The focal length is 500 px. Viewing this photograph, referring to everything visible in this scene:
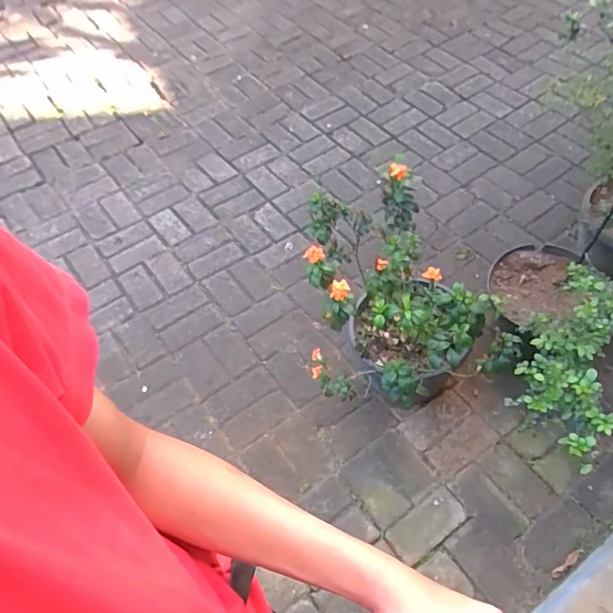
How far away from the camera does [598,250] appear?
4.747 ft

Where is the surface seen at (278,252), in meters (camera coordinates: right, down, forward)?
(-0.096, -0.196, 1.912)

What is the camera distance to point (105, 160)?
2.29m

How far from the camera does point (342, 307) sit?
937mm

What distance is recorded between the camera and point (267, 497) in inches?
15.36

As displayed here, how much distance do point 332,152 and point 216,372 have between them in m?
1.16

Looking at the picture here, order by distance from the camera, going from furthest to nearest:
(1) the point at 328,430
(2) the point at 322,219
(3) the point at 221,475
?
1. (1) the point at 328,430
2. (2) the point at 322,219
3. (3) the point at 221,475

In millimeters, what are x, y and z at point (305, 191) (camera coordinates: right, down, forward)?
(6, -461, 2097)

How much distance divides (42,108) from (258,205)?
119.5cm

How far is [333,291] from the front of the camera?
0.92m

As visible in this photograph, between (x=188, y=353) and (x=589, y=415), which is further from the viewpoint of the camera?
(x=188, y=353)

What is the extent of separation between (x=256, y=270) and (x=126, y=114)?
1.14 meters

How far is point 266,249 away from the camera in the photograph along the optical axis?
192.4cm

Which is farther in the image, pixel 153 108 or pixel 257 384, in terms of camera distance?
pixel 153 108

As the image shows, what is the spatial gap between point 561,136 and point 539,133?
0.10m

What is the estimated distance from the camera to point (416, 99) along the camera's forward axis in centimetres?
239.7

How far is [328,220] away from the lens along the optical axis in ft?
3.71

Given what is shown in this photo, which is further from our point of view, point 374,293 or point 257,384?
point 257,384

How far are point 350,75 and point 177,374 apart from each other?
1.85 metres

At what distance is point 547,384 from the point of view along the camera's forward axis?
0.86 m

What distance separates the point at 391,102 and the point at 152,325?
1465 mm

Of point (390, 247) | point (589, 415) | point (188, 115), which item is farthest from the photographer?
point (188, 115)

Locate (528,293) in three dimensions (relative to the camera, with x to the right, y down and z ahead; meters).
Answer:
(0.651, -0.040, 1.413)
